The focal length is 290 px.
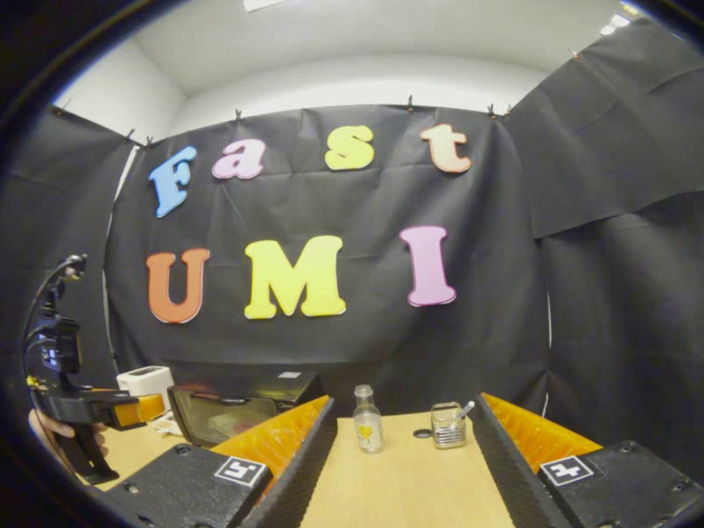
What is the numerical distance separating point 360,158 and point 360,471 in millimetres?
1289

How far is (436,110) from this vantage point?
50.57 inches

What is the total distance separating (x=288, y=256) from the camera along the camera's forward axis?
41.63 inches

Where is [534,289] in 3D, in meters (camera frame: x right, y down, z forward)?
(0.741, 0.104, 0.969)

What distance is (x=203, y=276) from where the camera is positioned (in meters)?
1.014

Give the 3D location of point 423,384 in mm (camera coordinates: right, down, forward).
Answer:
(254, 508, 927)

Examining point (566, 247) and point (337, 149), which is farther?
point (337, 149)

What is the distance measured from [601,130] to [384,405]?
4.749 feet

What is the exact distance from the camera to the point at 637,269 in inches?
20.20

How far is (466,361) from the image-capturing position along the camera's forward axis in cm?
94.2

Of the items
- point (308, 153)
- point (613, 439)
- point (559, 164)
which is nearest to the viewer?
point (613, 439)

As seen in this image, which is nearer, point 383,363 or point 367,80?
point 383,363

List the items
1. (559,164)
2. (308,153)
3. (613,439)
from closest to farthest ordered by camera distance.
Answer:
1. (613,439)
2. (559,164)
3. (308,153)

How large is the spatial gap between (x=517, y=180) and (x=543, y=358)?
933 millimetres

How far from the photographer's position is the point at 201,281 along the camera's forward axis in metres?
1.007

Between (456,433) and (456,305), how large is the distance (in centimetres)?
56.9

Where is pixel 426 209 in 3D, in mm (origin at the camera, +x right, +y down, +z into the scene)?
(300, -258, 1108)

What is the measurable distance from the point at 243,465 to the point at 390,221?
1065 mm

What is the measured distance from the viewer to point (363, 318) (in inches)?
39.05

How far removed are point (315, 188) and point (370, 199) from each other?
236 millimetres

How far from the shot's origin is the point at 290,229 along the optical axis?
1087 mm

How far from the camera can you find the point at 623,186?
1.814 feet

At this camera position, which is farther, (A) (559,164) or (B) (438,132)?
(B) (438,132)
